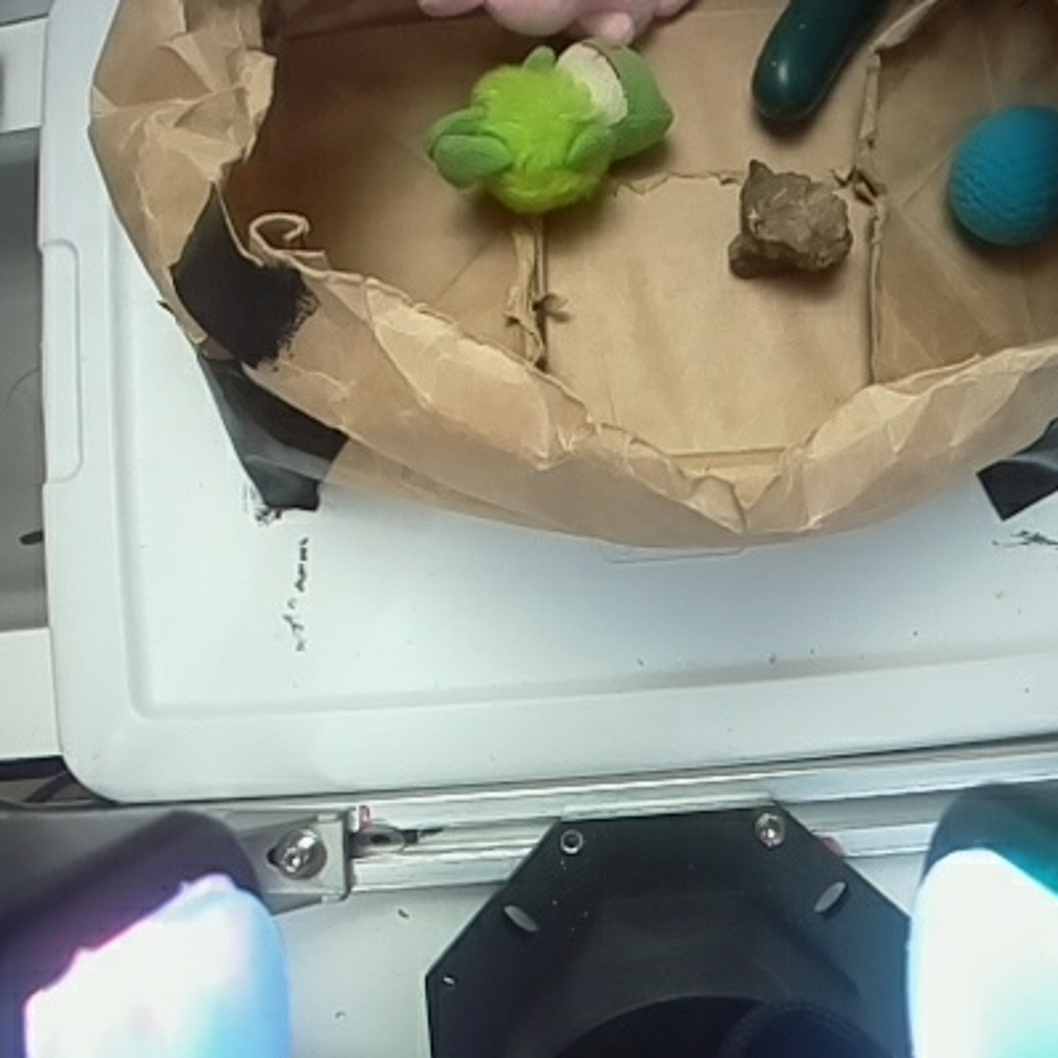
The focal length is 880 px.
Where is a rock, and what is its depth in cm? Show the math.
Position in the image: (796, 224)
Edges: (741, 216), (849, 243)
Size in pixels = √((849 - 741)² + (243 - 216)²) = 111 px
Physical size ≈ 3.4 cm
Distance from the camera = focal length · physical size / size in pixels = 880 · 3.4 / 111 = 27.0 cm
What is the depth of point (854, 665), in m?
0.280
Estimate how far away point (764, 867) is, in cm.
26.4
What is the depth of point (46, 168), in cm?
30.1
